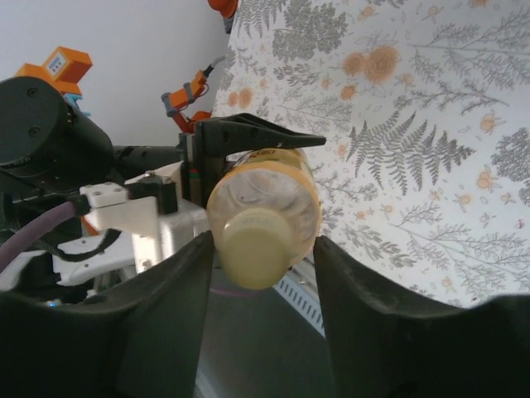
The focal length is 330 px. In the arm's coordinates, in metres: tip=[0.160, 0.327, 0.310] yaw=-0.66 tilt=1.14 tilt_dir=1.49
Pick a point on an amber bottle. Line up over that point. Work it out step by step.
Amber bottle: pixel (277, 186)
Spot straight below the gripper: (262, 239)
Error right in the image ≈ -0.002 m
Error up in the image ≈ 0.024 m
Image right, in the arm's axes = (cos(yaw), sin(yaw)) = (cos(-0.66), sin(-0.66)) = (0.790, -0.613)
Image up, in the arm's axes = (-sin(yaw), cos(yaw)) = (0.613, 0.790)
Move = error right * image right + error up * image up = -0.002 * (0.790, -0.613) + 0.024 * (0.613, 0.790) = (0.013, 0.020) m
Goal = tip + move = (0.160, 0.327) + (0.013, 0.020) = (0.173, 0.347) m
Distance to move = sqrt(0.013^2 + 0.020^2) = 0.024 m
Lined up to begin with (within 0.02 m)? 0.024 >= 0.02, so no
